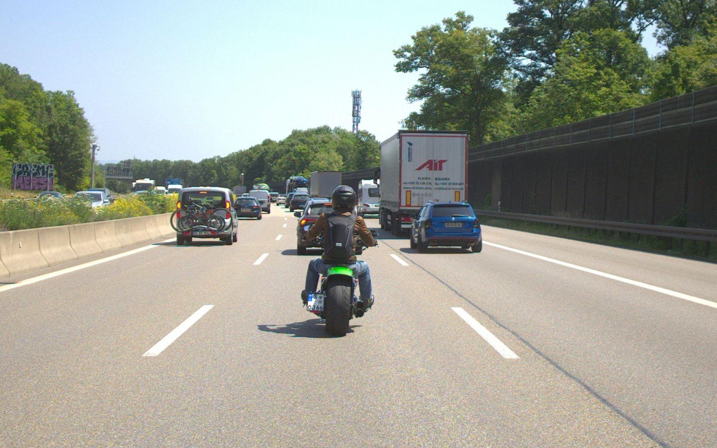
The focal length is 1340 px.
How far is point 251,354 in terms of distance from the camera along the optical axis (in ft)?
42.5

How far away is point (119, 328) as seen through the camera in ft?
50.3

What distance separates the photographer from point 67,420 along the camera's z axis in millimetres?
9154

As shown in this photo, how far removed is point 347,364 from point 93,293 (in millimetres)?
9382

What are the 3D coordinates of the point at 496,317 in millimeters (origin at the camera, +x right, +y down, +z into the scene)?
(1784, 1199, 17329)

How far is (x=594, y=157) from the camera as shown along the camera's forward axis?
5963 centimetres

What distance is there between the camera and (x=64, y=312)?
692 inches

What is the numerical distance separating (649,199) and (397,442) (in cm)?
4243

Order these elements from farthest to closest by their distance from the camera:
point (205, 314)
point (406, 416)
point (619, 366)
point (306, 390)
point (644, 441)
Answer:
1. point (205, 314)
2. point (619, 366)
3. point (306, 390)
4. point (406, 416)
5. point (644, 441)

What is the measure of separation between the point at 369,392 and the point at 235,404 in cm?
122

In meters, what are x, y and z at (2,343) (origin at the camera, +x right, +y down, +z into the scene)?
(-3.71, 1.23, 14.02)

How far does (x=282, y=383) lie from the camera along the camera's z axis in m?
11.0

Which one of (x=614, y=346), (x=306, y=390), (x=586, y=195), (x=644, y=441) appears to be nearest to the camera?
(x=644, y=441)

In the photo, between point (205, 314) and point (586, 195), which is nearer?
point (205, 314)

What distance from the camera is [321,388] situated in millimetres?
10758

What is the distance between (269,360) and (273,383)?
1643 millimetres

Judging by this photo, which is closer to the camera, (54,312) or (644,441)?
(644,441)

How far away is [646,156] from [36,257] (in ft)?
95.8

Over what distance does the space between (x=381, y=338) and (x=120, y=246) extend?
75.6ft

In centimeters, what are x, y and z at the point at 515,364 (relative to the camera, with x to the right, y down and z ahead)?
(146, 129, 1243)

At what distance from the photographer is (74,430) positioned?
8793mm

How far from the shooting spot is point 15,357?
41.9 feet

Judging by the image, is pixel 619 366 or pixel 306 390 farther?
pixel 619 366
